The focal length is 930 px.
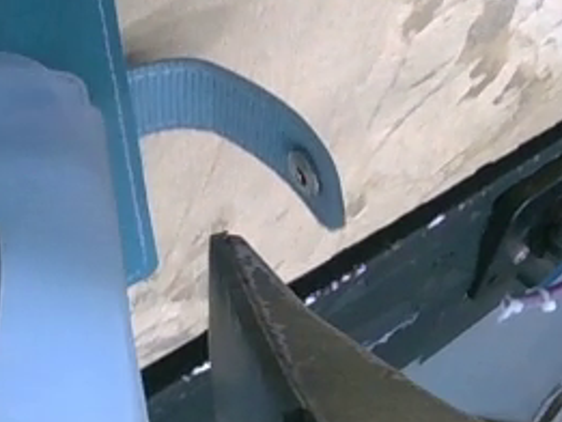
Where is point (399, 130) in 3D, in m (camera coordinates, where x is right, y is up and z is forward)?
(0.038, 0.027, 0.311)

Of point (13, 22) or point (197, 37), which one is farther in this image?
point (197, 37)

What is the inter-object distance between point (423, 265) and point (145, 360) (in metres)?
0.15

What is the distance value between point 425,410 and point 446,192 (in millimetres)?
312

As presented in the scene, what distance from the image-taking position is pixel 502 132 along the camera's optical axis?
38.0 centimetres

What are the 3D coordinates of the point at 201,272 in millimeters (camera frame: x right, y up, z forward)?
(-24, -18, 279)

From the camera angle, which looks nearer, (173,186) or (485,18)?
(173,186)

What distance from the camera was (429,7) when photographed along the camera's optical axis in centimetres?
26.8

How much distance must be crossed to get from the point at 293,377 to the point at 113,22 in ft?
0.29

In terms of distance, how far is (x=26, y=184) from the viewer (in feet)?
0.47

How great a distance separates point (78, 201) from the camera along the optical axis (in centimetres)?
14.8

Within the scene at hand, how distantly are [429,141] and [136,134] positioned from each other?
170 mm

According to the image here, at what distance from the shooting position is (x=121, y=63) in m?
0.17

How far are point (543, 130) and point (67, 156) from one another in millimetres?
311

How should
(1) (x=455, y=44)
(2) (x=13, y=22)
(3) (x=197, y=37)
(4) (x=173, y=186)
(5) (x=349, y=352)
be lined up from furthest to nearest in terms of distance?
(1) (x=455, y=44) > (4) (x=173, y=186) > (3) (x=197, y=37) > (2) (x=13, y=22) > (5) (x=349, y=352)

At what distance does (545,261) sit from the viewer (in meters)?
0.50

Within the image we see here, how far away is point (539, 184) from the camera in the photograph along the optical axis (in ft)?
1.39

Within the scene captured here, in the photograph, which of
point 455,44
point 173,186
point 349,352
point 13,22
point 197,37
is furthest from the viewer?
point 455,44

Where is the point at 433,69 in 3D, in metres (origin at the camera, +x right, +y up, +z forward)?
(0.047, 0.045, 0.298)

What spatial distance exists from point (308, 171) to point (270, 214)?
0.336 ft

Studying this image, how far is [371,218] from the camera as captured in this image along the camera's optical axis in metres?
0.34

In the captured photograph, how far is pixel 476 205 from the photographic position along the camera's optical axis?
0.40 meters
